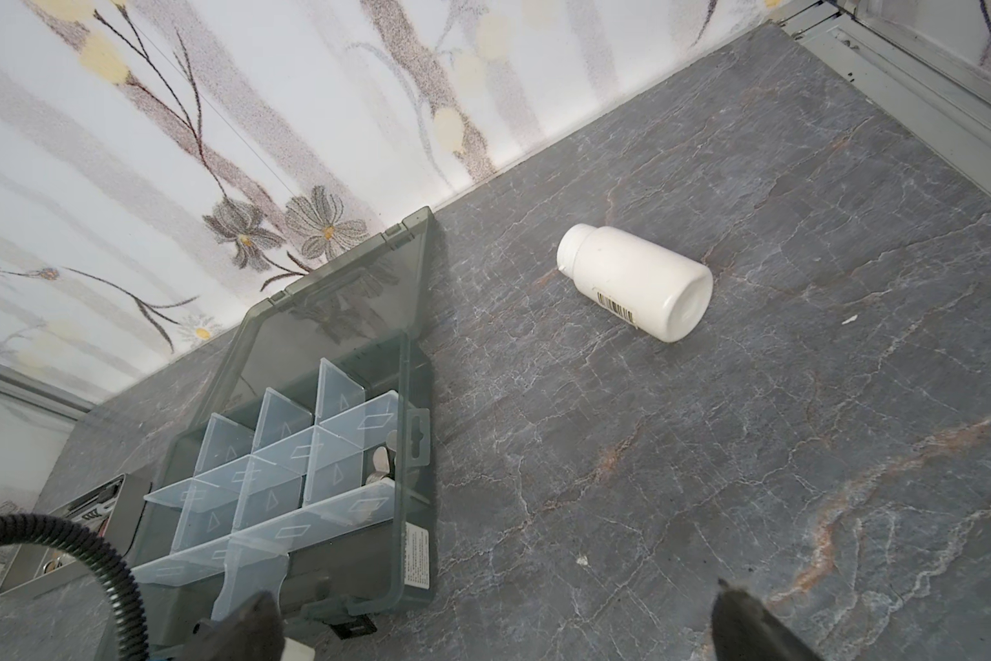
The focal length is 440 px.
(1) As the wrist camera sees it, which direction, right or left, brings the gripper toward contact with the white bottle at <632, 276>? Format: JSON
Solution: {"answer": "right"}
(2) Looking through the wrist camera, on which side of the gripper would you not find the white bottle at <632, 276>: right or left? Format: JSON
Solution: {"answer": "left"}
